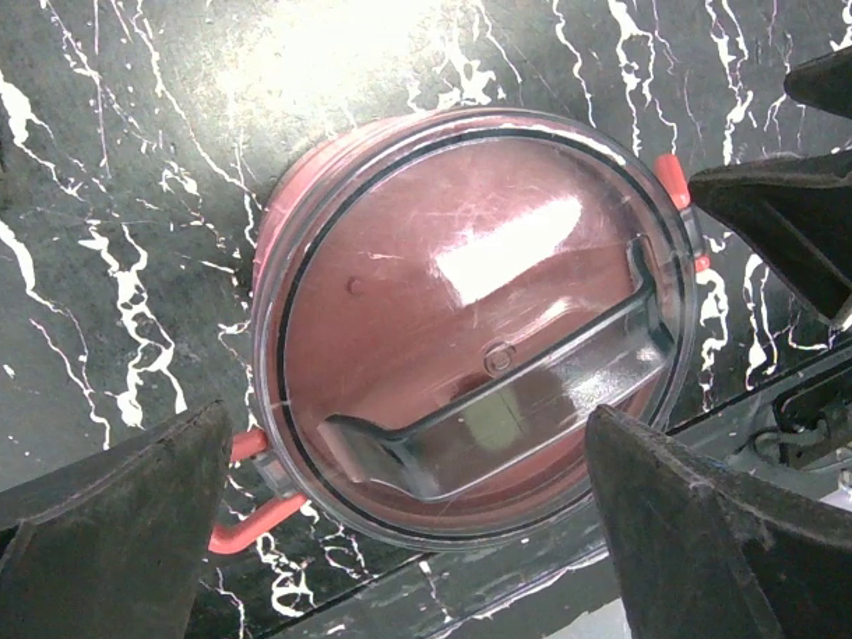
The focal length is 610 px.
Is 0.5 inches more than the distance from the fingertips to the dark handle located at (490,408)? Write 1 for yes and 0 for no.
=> 0
